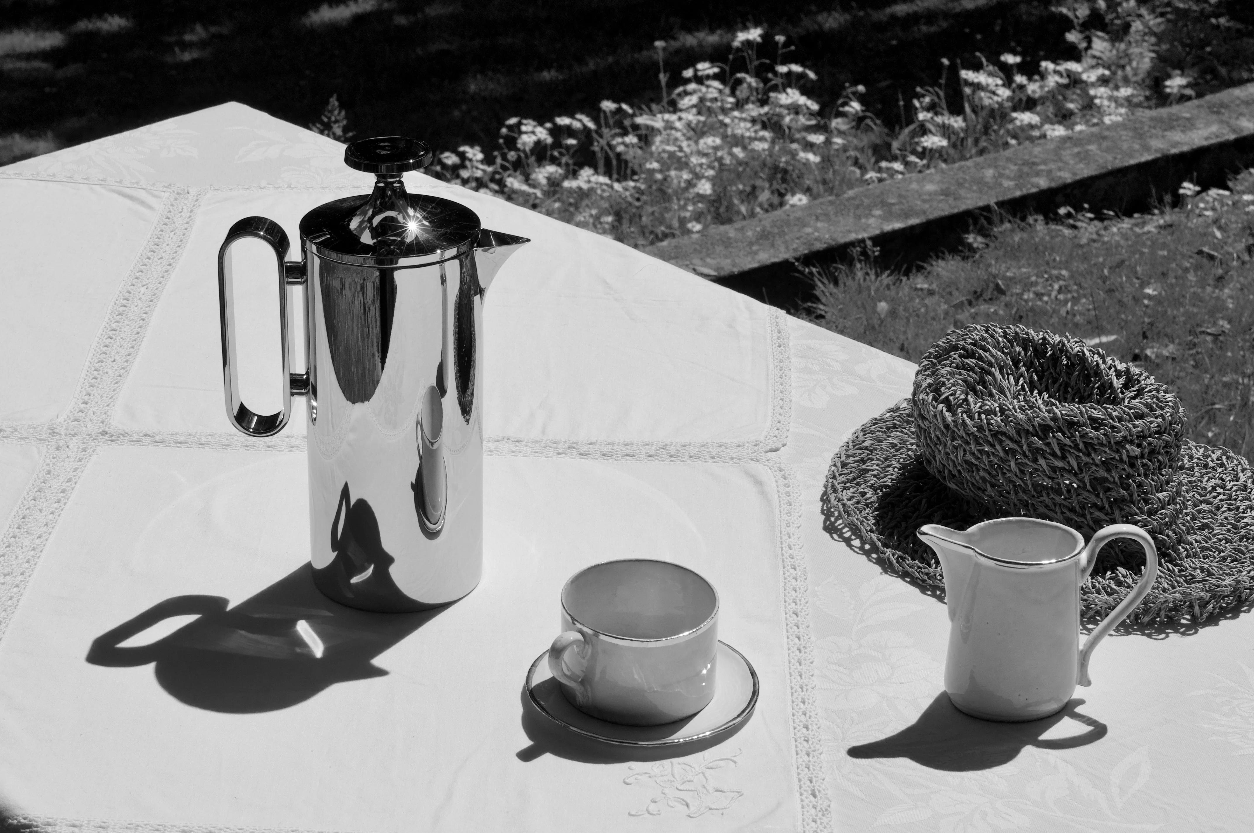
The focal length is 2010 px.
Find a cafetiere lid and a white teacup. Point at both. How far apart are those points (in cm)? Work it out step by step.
Cafetiere lid: at (390, 213), depth: about 110.5 cm
White teacup: at (637, 641), depth: about 105.6 cm
Gap in the image plane: about 26.6 cm
Depth gap = 110.5 - 105.6 = 4.9 cm
Distance = sqrt(gap in the image plane^2 + depth gap^2) = sqrt(26.6^2 + 4.9^2) = 27.0 cm
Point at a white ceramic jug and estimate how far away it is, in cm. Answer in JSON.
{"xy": [1023, 611], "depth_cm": 107.2}
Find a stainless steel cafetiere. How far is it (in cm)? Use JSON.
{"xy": [384, 382], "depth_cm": 112.8}
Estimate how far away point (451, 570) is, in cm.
120.2
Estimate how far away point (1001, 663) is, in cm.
109.6
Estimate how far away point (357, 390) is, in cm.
113.2
